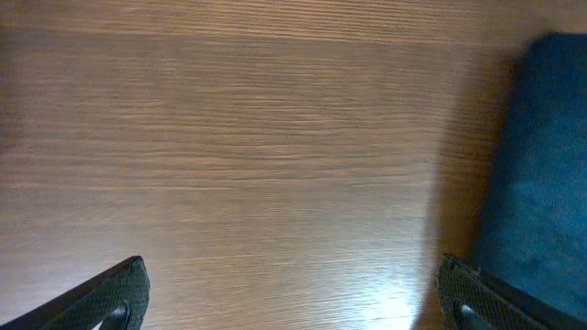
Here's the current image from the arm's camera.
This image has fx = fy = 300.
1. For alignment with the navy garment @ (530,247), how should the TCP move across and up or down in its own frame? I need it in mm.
170 millimetres right, 73 millimetres down
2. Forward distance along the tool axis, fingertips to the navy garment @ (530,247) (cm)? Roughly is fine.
9 centimetres
